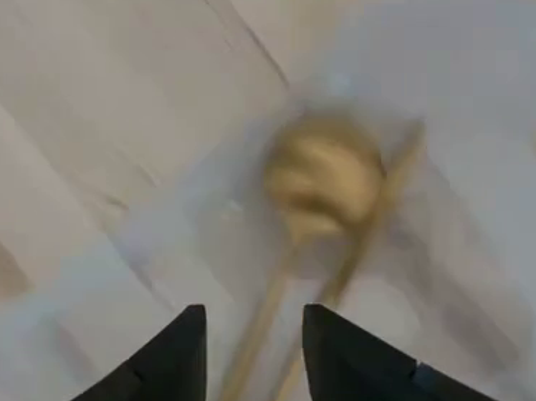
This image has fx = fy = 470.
What's the planar correction from the current tool axis to the gold spoon at 324,168? In inches, please. A rough figure will do.
Answer:
Approximately 1 in right and 1 in up.
Still short of the thin handle at 257,331 after the jaws advance 1 in straight ahead?
Answer:
yes
